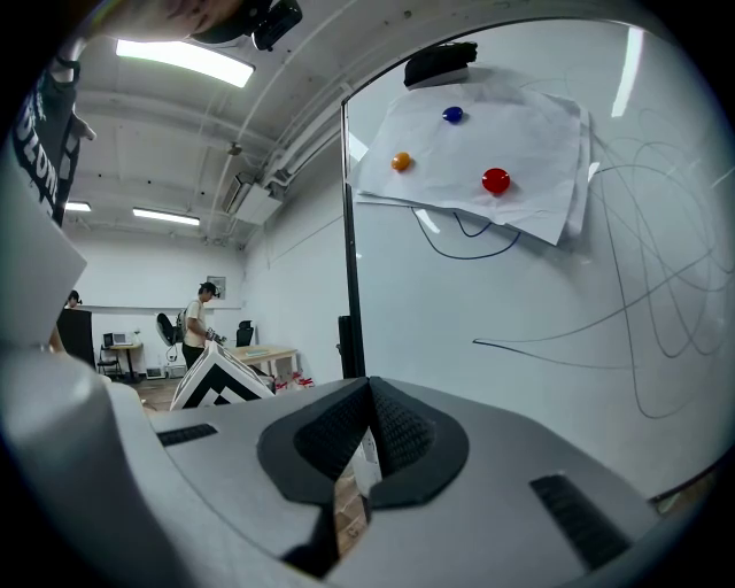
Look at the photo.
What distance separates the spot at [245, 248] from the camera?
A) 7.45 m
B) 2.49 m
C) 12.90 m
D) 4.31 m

D) 4.31 m

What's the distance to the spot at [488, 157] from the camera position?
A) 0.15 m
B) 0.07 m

A) 0.15 m

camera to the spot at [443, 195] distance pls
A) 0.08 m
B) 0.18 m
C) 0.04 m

B) 0.18 m

